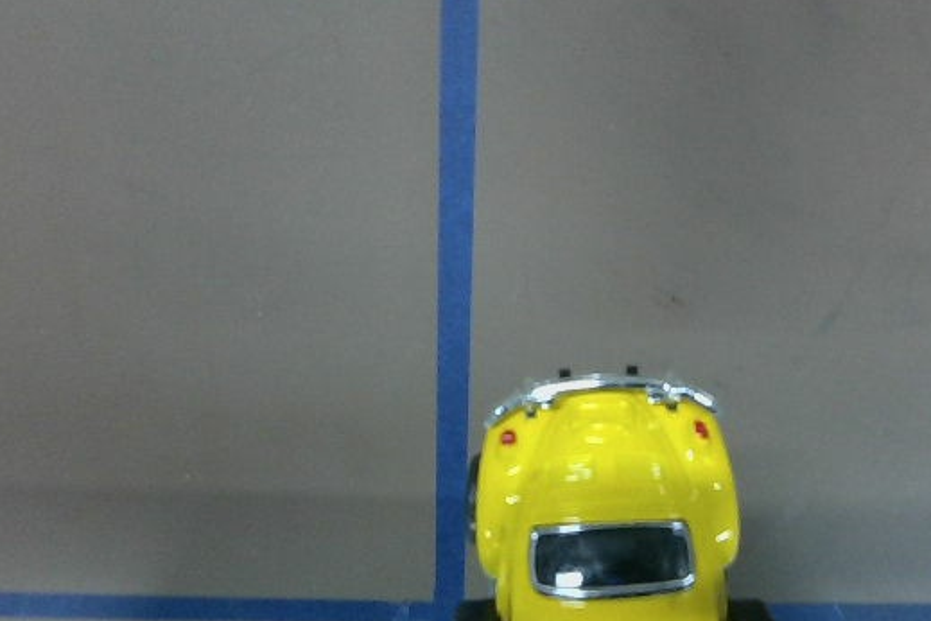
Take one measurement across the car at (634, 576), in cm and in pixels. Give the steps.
True span: about 4.2 cm
Opposite edges: (490, 576), (725, 576)
Apparent span = 725 - 490 = 235 px
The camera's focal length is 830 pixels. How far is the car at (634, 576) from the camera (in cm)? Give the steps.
Distance from the camera = focal length * true span / apparent span = 830 * 4.2 / 235 = 14.8 cm
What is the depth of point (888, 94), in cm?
23.5
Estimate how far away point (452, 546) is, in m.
0.277
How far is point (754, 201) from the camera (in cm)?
24.4
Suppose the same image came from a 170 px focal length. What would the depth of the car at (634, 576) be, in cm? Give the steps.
Distance from the camera = focal length * true span / apparent span = 170 * 4.2 / 235 = 3.0 cm
